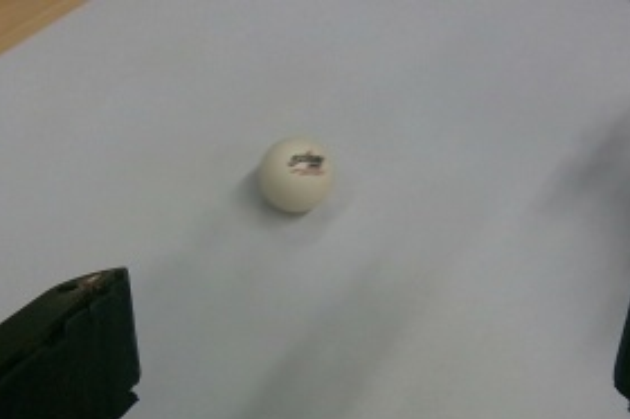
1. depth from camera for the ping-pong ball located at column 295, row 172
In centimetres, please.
24.9
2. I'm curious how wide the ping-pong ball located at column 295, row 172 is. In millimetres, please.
37
